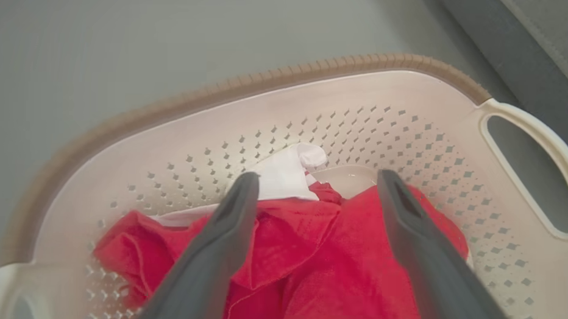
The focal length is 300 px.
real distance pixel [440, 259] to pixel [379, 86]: 18.3 cm
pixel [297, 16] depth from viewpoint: 44.1 cm
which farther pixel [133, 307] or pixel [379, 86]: pixel [379, 86]
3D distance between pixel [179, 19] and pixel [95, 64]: 11.7 cm
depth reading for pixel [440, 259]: 6.4 cm
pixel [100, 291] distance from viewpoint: 19.2 cm
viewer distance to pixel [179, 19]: 40.1 cm
